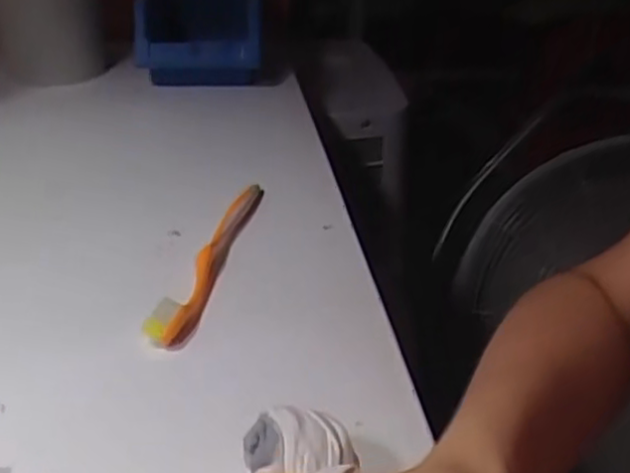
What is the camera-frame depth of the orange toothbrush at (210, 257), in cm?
44.8
